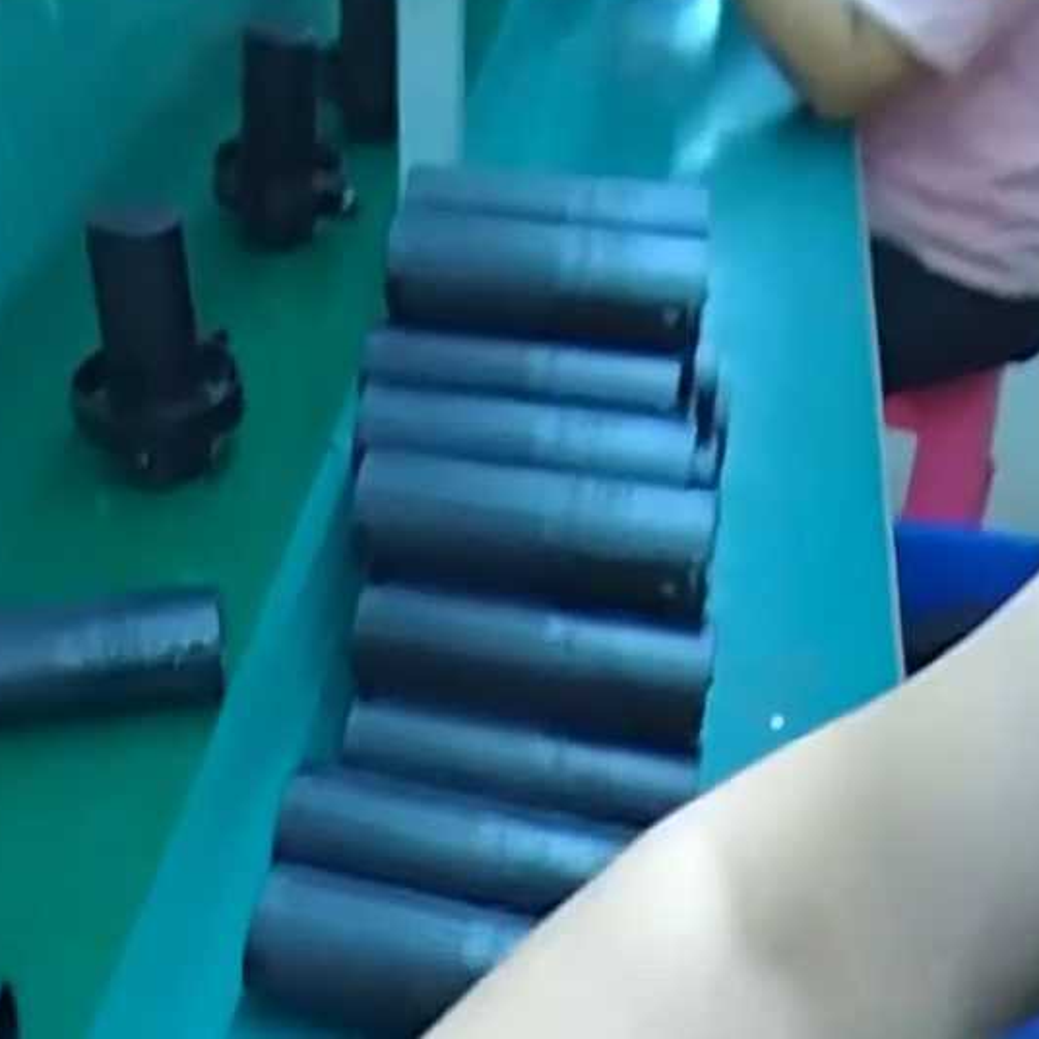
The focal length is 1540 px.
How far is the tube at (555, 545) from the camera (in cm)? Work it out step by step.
Edge pixels: (352, 510), (710, 559)
Physical span ≈ 16.4 cm
Span in the image = √((710 - 352)² + (559 - 510)²) = 361 px
Distance from the camera = focal length · physical span / span in the image = 1540 · 16.4 / 361 = 70.0 cm
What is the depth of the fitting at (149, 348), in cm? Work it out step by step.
Edge pixels: (91, 215), (185, 483)
Physical span ≈ 16.6 cm
Span in the image = √((185 - 91)² + (483 - 215)²) = 284 px
Distance from the camera = focal length · physical span / span in the image = 1540 · 16.6 / 284 = 90.0 cm
